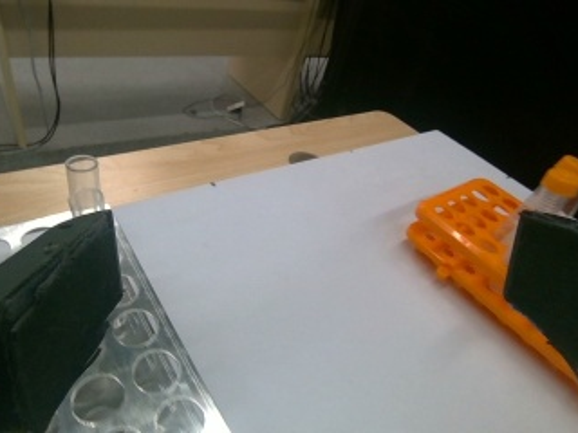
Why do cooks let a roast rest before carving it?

Resting helps the meat hold on to its juices, so fewer run out when it's sliced.

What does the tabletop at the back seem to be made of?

It seems to be made of light-coloured wood or a wood-look laminate.

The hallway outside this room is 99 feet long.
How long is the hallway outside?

99 feet

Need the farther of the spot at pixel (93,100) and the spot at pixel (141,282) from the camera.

spot at pixel (93,100)

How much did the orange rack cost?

The photo can't tell us what the orange rack cost.

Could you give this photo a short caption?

Lab racks on a table

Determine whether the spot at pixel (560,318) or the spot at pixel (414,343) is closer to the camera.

spot at pixel (560,318)

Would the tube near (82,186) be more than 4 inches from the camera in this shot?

Yes.

